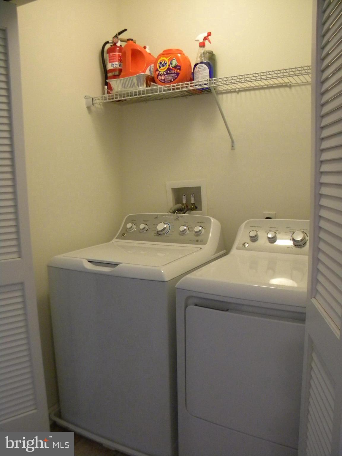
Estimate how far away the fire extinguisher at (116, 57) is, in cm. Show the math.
Edge pixels: (117, 32), (106, 94)
Physical size ~ 37.3 cm
Size in pixels = sqrt((117 - 106)**2 + (94 - 32)**2) = 63 px
Focal length ~ 370 px
Depth = focal length * physical size / size in pixels = 370 * 37.3 / 63 = 219.1 cm
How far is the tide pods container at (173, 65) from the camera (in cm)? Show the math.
Edge pixels: (153, 68), (192, 68)
Physical size ~ 20.6 cm
Size in pixels = 192 - 153 = 39 px
Depth = focal length * physical size / size in pixels = 370 * 20.6 / 39 = 195.4 cm
